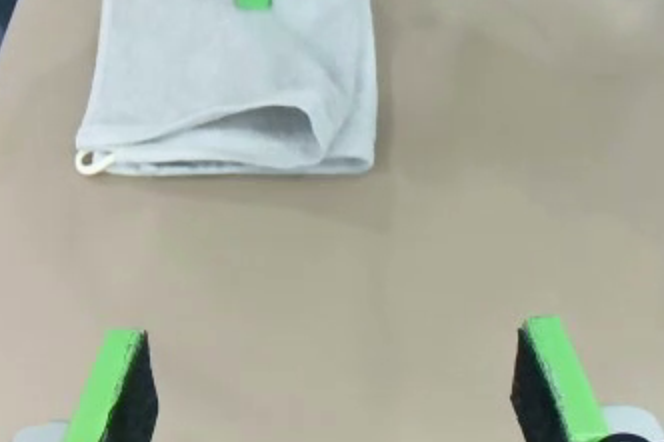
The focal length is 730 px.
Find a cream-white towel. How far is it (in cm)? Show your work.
Pixel: (239, 69)
Endpoints: (95, 65), (375, 65)
Apparent size = 375 - 95 = 280 px
Physical size ≈ 19.9 cm
Depth = focal length * physical size / apparent size = 730 * 19.9 / 280 = 51.9 cm
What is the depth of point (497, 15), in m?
0.538
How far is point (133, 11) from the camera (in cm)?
51.1
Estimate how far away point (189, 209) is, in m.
0.462
